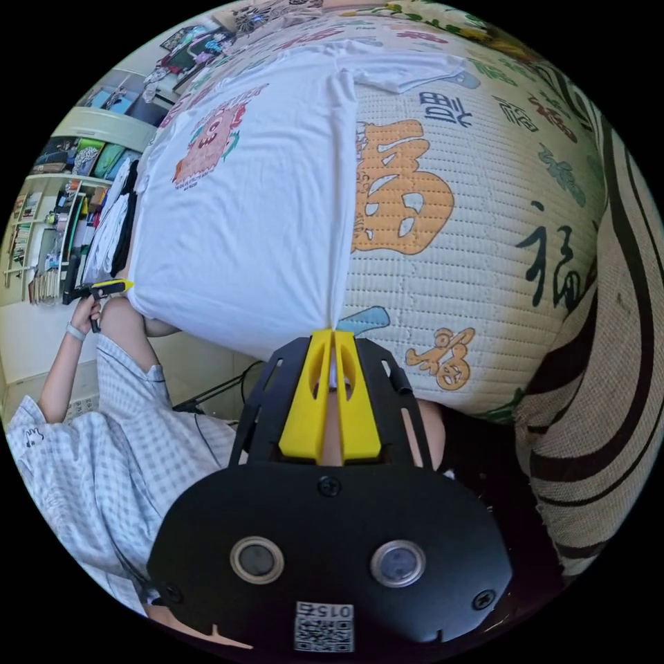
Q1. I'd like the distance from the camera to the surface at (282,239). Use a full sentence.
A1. The surface at (282,239) has a depth from the camera of 19.1 cm.

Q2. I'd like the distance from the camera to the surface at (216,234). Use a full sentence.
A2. The surface at (216,234) has a depth from the camera of 22.1 cm.

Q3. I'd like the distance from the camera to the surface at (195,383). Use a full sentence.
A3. The surface at (195,383) has a depth from the camera of 114.4 cm.

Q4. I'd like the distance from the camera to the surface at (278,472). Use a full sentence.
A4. The surface at (278,472) has a depth from the camera of 4.7 cm.

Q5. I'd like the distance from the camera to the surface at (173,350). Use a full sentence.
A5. The surface at (173,350) has a depth from the camera of 121.7 cm.

